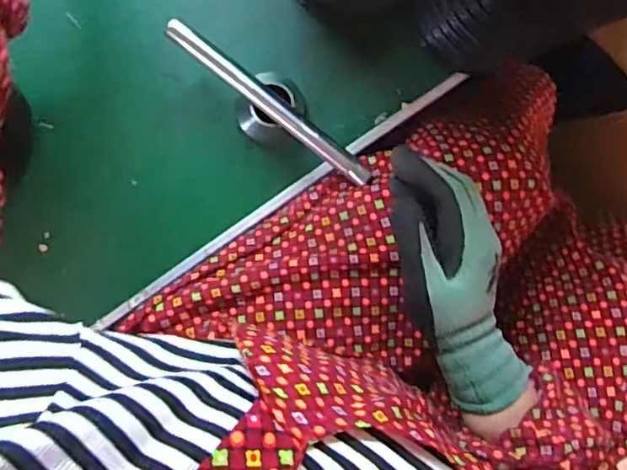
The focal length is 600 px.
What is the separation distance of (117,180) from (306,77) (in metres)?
0.20

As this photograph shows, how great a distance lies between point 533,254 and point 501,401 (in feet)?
0.67

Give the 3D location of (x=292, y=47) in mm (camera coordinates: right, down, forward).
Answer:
(-19, -171, 547)

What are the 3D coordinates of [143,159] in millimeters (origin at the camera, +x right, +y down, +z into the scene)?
(-158, -70, 558)

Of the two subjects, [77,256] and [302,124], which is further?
[77,256]

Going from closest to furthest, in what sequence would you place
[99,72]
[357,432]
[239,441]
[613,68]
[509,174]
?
[239,441] → [357,432] → [509,174] → [99,72] → [613,68]

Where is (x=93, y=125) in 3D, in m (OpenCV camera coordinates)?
(-0.198, -0.098, 0.541)

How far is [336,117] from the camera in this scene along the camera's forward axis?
0.56 metres

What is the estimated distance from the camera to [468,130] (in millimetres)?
518

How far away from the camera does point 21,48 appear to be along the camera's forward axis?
50.5cm

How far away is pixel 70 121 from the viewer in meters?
0.53

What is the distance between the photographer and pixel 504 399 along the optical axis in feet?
1.41

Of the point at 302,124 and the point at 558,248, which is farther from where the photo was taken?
the point at 558,248

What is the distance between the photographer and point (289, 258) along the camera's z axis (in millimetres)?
499

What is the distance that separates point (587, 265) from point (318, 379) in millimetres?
332

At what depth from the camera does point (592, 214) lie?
66.4 centimetres

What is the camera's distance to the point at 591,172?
66.3cm

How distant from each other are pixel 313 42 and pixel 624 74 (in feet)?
1.10

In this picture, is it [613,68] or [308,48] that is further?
[613,68]

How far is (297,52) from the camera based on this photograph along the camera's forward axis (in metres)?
0.55

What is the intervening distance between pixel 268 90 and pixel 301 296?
17.0 centimetres

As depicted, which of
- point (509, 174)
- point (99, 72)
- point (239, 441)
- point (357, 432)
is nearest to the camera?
point (239, 441)

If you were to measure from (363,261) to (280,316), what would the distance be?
8.0 centimetres
